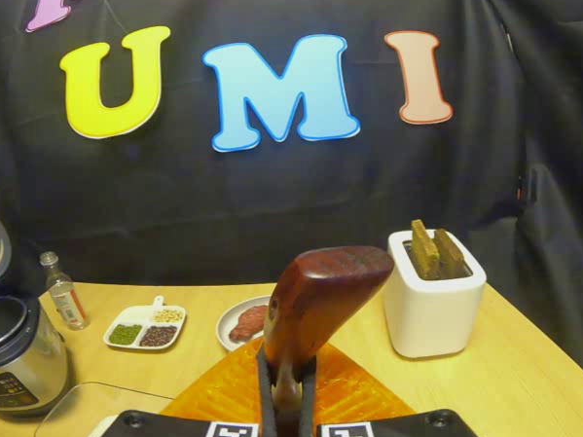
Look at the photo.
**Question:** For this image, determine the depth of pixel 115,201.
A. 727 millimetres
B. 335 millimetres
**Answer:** A

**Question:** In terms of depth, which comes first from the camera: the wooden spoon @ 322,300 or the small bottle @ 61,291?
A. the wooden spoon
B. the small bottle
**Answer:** A

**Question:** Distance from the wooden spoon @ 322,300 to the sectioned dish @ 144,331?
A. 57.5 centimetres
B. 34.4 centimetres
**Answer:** A

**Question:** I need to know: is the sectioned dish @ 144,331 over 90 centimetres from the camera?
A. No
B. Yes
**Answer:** A

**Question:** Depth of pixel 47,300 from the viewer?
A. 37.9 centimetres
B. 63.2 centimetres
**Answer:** B

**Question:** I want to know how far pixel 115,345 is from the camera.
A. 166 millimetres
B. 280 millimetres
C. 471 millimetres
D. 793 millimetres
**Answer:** C

